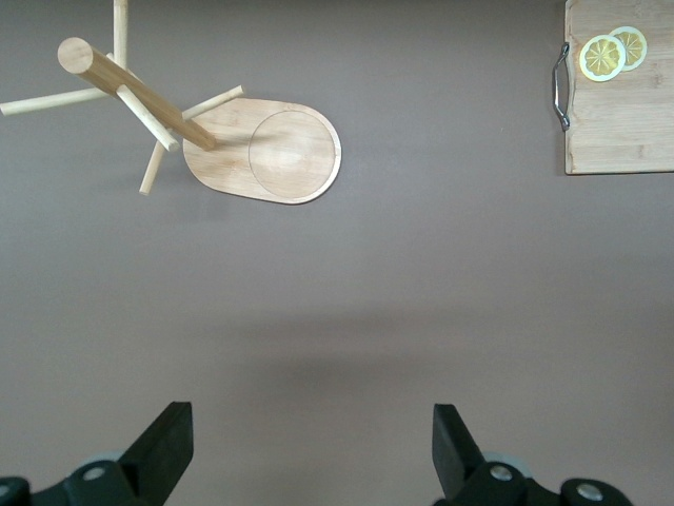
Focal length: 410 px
Of the surface at (x=217, y=116) and the surface at (x=502, y=472), the one farther from the camera is the surface at (x=217, y=116).
From the look of it, the surface at (x=77, y=350) is 59.0 cm from the camera.
In camera coordinates, the surface at (x=152, y=271) has a depth of 58.3 cm.
